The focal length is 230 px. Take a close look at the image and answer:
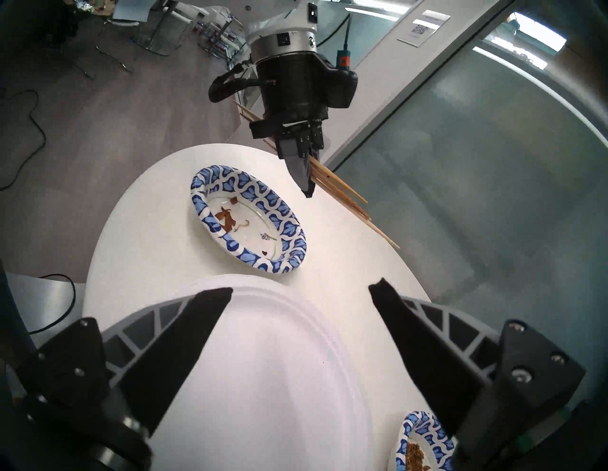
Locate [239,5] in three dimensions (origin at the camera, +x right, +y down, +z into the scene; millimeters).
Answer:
(-62, -226, 192)

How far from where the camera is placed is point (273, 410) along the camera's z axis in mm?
186

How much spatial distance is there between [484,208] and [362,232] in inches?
19.64

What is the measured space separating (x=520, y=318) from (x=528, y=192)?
431mm

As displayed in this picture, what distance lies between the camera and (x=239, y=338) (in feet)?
0.691

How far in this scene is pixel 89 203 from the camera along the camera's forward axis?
0.916 meters

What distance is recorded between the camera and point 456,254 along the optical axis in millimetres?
813

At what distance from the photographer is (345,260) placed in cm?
51.0

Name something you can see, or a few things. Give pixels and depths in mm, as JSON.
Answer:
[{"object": "blue-petal plate", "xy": [249, 194], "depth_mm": 379}]

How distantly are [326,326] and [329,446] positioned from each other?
0.132 meters

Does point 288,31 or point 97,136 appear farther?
point 97,136

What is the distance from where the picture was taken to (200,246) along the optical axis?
0.268 metres

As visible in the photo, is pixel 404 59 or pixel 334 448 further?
pixel 404 59

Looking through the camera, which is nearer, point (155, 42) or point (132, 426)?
point (132, 426)

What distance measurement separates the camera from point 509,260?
67.7cm

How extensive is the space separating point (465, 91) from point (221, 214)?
121.2 centimetres

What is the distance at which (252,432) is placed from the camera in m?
0.161

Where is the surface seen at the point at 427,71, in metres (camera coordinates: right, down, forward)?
(0.644, -0.803, 1.043)
